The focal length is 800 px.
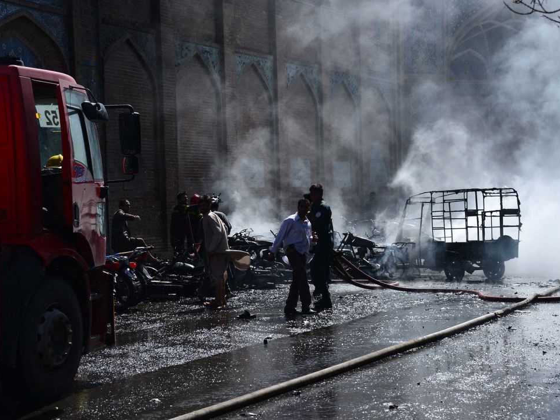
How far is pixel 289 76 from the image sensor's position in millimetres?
27722

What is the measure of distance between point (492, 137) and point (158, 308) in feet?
90.6

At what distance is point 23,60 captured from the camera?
59.7ft

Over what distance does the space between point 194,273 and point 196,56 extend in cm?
1077

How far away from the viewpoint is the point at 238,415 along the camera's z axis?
5744mm

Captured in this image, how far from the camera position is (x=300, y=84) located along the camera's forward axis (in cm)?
2842

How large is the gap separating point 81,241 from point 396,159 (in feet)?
91.6

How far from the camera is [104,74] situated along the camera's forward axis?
20.2 m

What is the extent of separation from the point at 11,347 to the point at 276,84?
2175 cm

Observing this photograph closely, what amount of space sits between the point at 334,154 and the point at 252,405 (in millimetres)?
24604

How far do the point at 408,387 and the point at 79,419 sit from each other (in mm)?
2623

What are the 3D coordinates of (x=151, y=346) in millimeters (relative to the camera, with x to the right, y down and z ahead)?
(-1443, 1536, 8934)

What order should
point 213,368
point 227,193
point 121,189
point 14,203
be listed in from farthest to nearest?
point 227,193 → point 121,189 → point 213,368 → point 14,203

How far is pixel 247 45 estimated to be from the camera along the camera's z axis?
25825 millimetres

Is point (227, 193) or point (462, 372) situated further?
point (227, 193)

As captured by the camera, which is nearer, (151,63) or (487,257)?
(487,257)

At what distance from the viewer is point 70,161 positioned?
21.5 feet

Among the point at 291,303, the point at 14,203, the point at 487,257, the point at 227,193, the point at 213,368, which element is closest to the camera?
the point at 14,203

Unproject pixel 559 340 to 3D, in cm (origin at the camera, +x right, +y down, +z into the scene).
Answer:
(304, 142, 875)

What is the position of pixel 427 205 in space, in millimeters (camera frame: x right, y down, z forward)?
(6060, -204, 32922)

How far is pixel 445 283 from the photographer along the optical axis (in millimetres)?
16298

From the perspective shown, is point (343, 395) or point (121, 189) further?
point (121, 189)

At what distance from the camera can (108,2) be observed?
20592 millimetres
